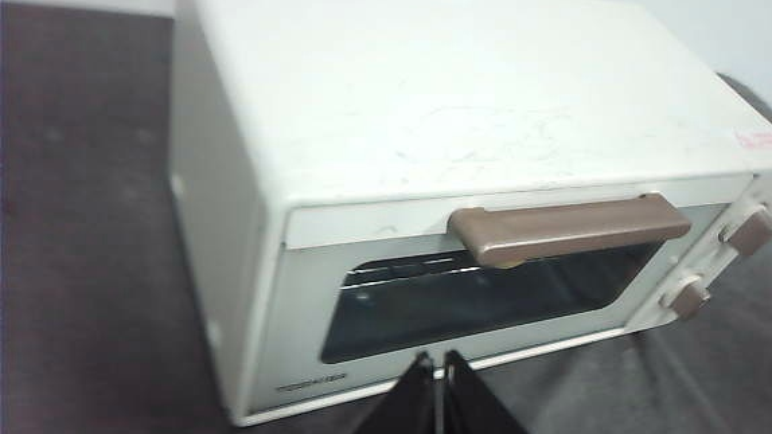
**What's the hand-relative offset to the oven at (457,129), in inches? Digits only. Use signs: + is right and up and forward.**
(+0.3, +0.4, +7.1)

